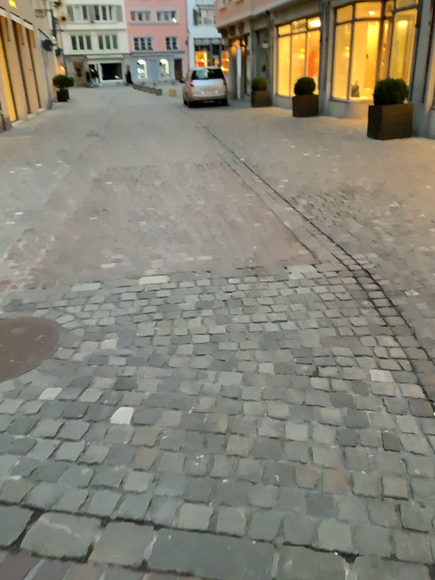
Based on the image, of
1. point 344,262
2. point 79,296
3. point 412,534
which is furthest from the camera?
point 344,262

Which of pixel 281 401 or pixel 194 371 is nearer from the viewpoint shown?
pixel 281 401

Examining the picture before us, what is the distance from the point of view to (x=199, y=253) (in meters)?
3.94

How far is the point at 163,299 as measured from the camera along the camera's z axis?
3.13 metres

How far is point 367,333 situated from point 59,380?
163 centimetres

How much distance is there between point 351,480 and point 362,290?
173 centimetres

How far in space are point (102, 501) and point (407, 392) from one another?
1.36 meters

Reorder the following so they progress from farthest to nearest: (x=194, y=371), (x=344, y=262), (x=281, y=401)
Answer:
(x=344, y=262), (x=194, y=371), (x=281, y=401)

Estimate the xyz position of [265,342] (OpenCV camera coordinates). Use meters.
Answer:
(0.26, 0.31, 2.58)

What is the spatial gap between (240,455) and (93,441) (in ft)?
1.90

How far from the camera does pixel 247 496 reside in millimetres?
1617

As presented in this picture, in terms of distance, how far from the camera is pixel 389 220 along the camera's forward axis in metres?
4.51

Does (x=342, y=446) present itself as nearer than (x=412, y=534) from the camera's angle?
No

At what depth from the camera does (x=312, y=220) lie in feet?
15.3

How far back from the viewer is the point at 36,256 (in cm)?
412

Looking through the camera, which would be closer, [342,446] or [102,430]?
[342,446]

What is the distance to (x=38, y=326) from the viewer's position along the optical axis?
2.85 metres

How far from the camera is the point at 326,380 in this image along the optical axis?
2230mm

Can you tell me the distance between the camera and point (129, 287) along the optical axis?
3.33 metres

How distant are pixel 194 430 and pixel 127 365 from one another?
624 millimetres

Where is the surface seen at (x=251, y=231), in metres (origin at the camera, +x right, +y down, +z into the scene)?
(0.32, -0.49, 4.45)

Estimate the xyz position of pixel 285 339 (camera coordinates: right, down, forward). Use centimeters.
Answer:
(37, 30, 260)

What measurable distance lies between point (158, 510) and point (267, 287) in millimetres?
1892
